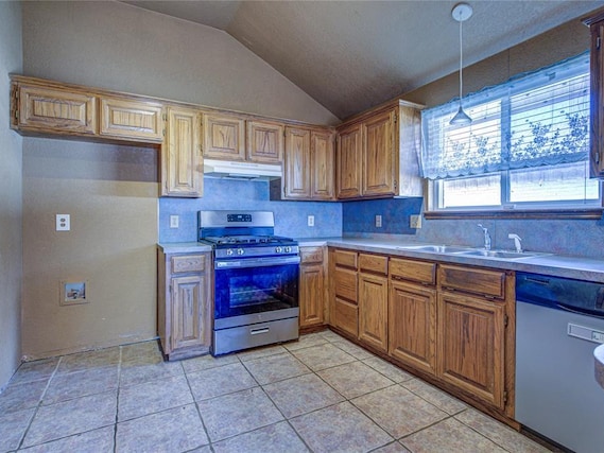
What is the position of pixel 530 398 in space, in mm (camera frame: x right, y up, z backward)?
(1200, -904, -1761)

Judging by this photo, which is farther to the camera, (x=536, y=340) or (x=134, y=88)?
(x=134, y=88)

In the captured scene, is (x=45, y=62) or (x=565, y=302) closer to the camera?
(x=565, y=302)

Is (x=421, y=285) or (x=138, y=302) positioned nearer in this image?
(x=421, y=285)

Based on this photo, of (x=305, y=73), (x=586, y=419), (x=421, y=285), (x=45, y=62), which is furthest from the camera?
(x=305, y=73)

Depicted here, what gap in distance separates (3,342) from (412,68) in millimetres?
3773

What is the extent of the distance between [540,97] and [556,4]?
0.52 m

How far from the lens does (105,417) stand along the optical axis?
1992 mm

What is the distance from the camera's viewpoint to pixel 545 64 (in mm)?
2186

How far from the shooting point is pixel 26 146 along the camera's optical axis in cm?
274

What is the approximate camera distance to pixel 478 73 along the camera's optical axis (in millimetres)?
2604

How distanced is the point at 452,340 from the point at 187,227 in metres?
2.52

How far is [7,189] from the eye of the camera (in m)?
2.44

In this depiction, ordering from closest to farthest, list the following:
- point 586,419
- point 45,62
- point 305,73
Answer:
point 586,419
point 45,62
point 305,73

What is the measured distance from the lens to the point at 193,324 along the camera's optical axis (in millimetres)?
2823

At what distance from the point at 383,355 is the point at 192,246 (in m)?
1.84

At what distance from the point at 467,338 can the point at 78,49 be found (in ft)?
12.4

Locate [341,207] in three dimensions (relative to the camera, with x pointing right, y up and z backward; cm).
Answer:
(49, 24, -419)

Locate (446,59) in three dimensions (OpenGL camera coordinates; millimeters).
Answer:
(1172, 1351, -2726)

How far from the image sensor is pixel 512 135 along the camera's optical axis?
7.75 ft

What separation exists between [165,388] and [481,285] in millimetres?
2162

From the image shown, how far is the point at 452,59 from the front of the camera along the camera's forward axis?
8.86ft

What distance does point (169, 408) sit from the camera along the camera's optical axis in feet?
6.80
